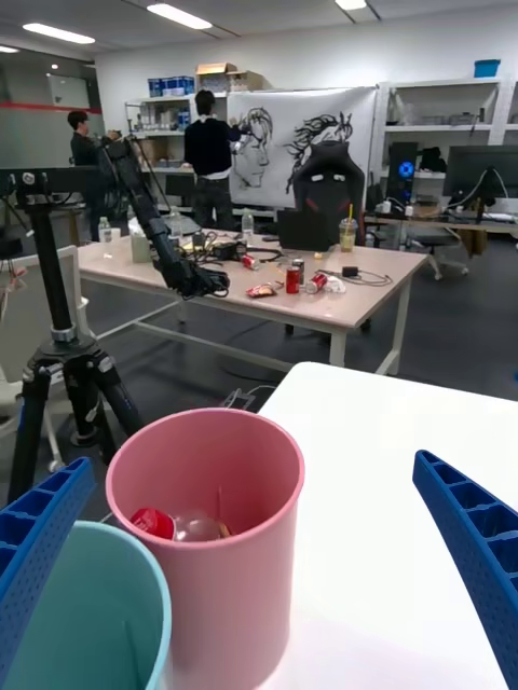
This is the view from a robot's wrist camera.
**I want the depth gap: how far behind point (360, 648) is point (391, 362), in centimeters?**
194 centimetres, approximately.

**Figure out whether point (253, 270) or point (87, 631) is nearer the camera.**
It's point (87, 631).

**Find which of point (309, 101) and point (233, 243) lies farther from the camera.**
Point (309, 101) lies farther out.

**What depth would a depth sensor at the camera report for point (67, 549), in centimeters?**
30 centimetres, roughly.

